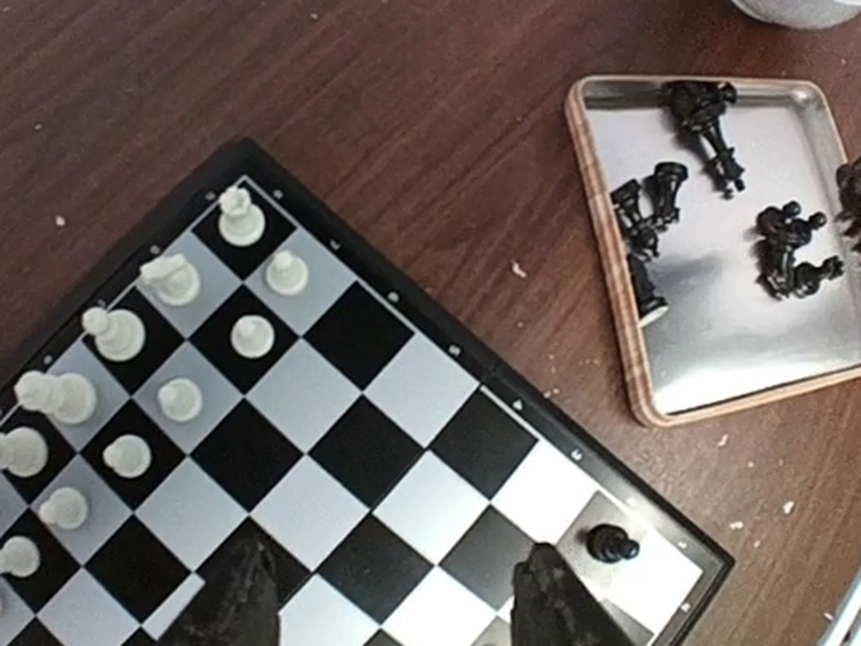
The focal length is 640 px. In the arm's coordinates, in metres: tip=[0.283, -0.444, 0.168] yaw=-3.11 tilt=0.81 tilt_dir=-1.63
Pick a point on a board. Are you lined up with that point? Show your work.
Board: at (399, 465)
Going straight down, the gripper lands at: (360, 523)
Gap right in the picture ~ 0.014 m
Gap up in the picture ~ 0.022 m
Picture right, in the arm's axes = (cos(yaw), sin(yaw)) = (cos(-3.11), sin(-3.11)) = (-1.000, -0.032)
Picture up, in the arm's axes = (-sin(yaw), cos(yaw)) = (0.032, -1.000)
Move = gap right * picture right + gap up * picture up = 0.014 * (-1.000, -0.032) + 0.022 * (0.032, -1.000) = (-0.013, -0.022) m
Goal = tip + move = (0.283, -0.444) + (-0.013, -0.022) = (0.270, -0.466) m
Length of the move = sqrt((-0.013)**2 + (-0.022)**2) = 0.026 m
Lined up (within 0.02 m)? 0.026 >= 0.02, so no
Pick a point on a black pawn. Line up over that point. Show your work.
Black pawn: at (610, 545)
Going straight down, the gripper lands at: (360, 523)
Gap right in the picture ~ 0.096 m
Gap up in the picture ~ -0.012 m
Picture right, in the arm's axes = (cos(yaw), sin(yaw)) = (cos(-3.11), sin(-3.11)) = (-1.000, -0.032)
Picture up, in the arm's axes = (-sin(yaw), cos(yaw)) = (0.032, -1.000)
Move = gap right * picture right + gap up * picture up = 0.096 * (-1.000, -0.032) + (-0.012) * (0.032, -1.000) = (-0.096, 0.009) m
Goal = tip + move = (0.283, -0.444) + (-0.096, 0.009) = (0.187, -0.435) m
Length of the move = sqrt((-0.096)**2 + 0.009**2) = 0.096 m
Lined up to begin with (within 0.02 m)? 0.096 >= 0.02, so no
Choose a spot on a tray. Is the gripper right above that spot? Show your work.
Tray: at (734, 347)
Going straight down, the gripper lands at: (360, 523)
Gap right in the picture ~ 0.176 m
Gap up in the picture ~ 0.070 m
Picture right, in the arm's axes = (cos(yaw), sin(yaw)) = (cos(-3.11), sin(-3.11)) = (-1.000, -0.032)
Picture up, in the arm's axes = (-sin(yaw), cos(yaw)) = (0.032, -1.000)
Move = gap right * picture right + gap up * picture up = 0.176 * (-1.000, -0.032) + 0.070 * (0.032, -1.000) = (-0.174, -0.076) m
Goal = tip + move = (0.283, -0.444) + (-0.174, -0.076) = (0.109, -0.520) m
Length of the move = sqrt((-0.174)**2 + (-0.076)**2) = 0.190 m
Lined up (within 0.02 m)? 0.190 >= 0.02, so no
